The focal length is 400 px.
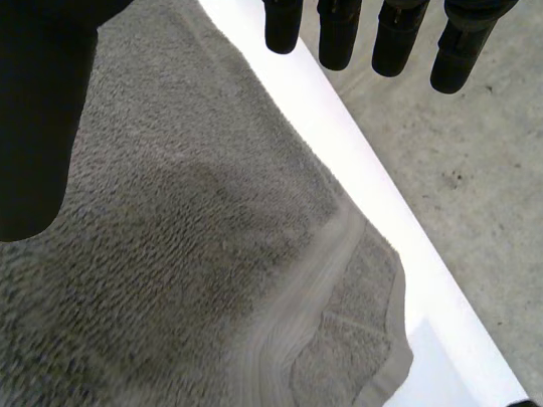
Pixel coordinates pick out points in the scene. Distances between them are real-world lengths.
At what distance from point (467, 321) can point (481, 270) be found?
0.079 m

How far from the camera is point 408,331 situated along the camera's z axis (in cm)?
34.1

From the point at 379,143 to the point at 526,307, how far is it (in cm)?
28.9

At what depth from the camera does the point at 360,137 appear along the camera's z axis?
57.6 centimetres

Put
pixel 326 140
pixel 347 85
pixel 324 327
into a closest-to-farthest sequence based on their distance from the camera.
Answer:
pixel 324 327 < pixel 326 140 < pixel 347 85

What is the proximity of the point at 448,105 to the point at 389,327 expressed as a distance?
1.163ft

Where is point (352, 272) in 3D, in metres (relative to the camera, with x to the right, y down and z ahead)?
(0.063, 0.054, 0.309)

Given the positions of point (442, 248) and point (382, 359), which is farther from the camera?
point (442, 248)

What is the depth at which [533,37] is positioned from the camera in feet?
1.568

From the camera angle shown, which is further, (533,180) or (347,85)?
(347,85)

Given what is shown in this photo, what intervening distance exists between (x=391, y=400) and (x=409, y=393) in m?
0.029

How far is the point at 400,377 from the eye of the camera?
29.0 centimetres

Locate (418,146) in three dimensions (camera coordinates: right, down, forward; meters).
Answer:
(0.207, -0.080, 0.561)

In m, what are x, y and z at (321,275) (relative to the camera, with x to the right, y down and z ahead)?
(0.035, 0.051, 0.280)

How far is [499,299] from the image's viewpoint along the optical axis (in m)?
0.514

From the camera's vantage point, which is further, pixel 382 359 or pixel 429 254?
pixel 429 254

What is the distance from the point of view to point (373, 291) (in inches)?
12.53

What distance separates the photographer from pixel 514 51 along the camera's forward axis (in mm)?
490

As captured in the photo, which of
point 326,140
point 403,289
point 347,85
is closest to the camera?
point 403,289

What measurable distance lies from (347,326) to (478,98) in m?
0.391

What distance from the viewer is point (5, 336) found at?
12.4 cm

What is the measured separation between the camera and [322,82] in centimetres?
59.1

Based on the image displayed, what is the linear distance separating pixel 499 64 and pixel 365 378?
0.438 m
